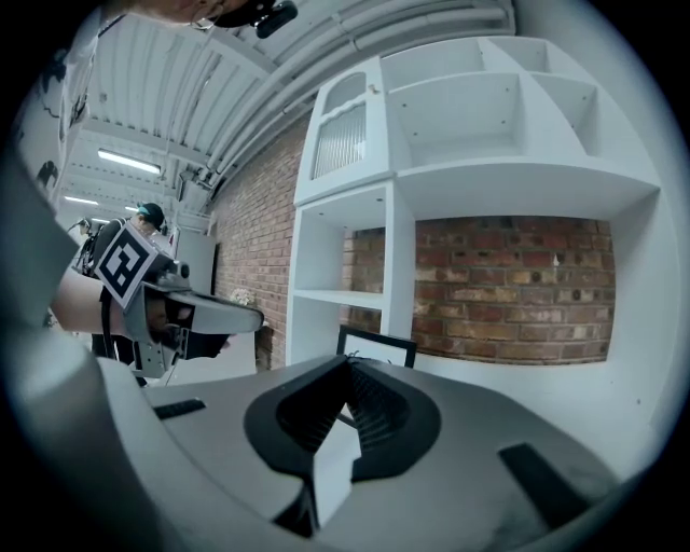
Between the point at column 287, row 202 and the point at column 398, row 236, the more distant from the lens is the point at column 287, row 202.
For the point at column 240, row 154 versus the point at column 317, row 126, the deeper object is the point at column 240, row 154.
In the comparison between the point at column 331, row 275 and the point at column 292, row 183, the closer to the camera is the point at column 331, row 275.
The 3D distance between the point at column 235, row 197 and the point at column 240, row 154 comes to fifty-four centimetres.
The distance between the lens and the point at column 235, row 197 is one hundred seventy-three centimetres.
